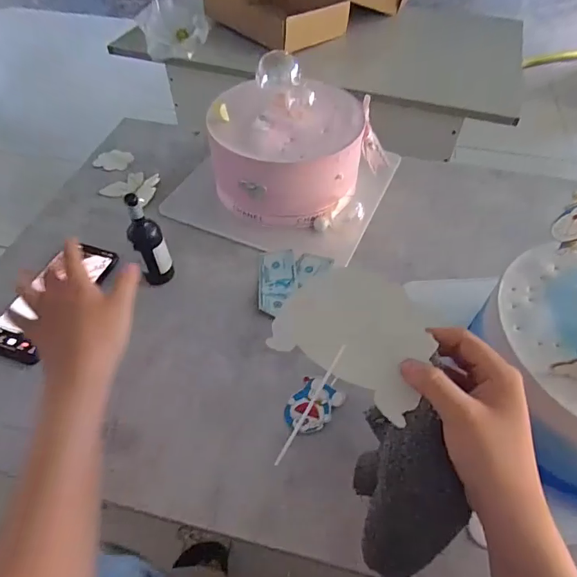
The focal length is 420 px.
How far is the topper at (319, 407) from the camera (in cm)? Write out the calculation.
Edge pixels: (322, 377), (286, 426)
Real size ≈ 5.7 cm
Size in pixels = √((322 - 286)² + (426 - 377)²) = 61 px
Distance from the camera = focal length × real size / size in pixels = 420 × 5.7 / 61 = 39.2 cm
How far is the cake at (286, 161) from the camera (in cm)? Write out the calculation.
Edge pixels: (207, 136), (364, 136)
Real size ≈ 20.5 cm
Size in pixels = 364 - 207 = 157 px
Distance from the camera = focal length × real size / size in pixels = 420 × 20.5 / 157 = 54.8 cm
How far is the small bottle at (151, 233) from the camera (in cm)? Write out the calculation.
Edge pixels: (126, 193), (166, 283)
Real size ≈ 10.5 cm
Size in pixels = √((166 - 126)² + (283 - 193)²) = 98 px
Distance from the camera = focal length × real size / size in pixels = 420 × 10.5 / 98 = 45.0 cm
